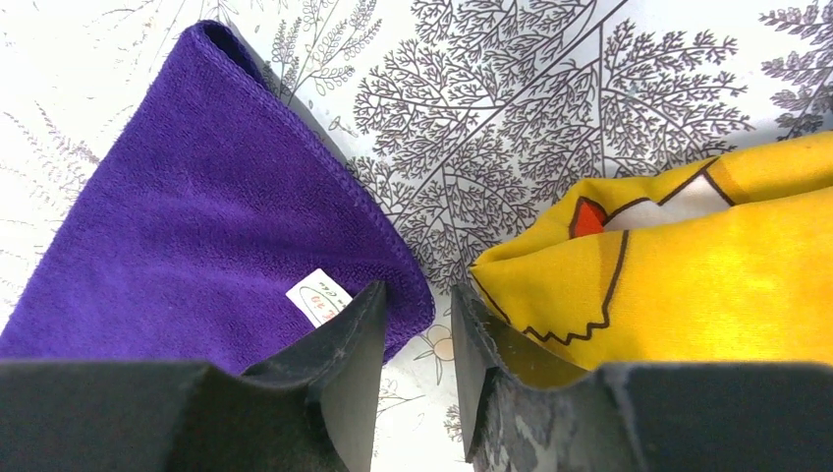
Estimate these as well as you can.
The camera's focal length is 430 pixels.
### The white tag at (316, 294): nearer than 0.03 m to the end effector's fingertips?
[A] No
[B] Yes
[A] No

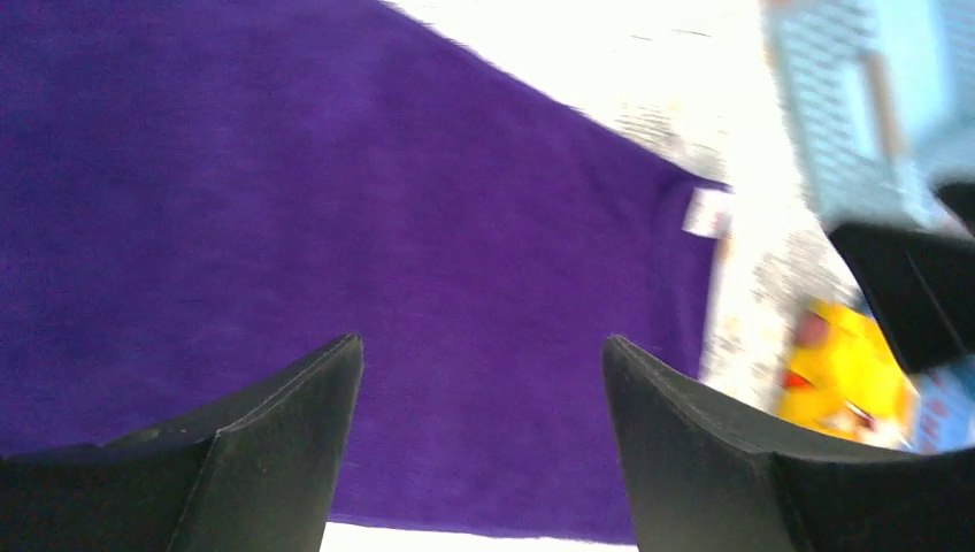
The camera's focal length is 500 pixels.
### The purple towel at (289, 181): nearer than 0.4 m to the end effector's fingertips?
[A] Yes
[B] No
[A] Yes

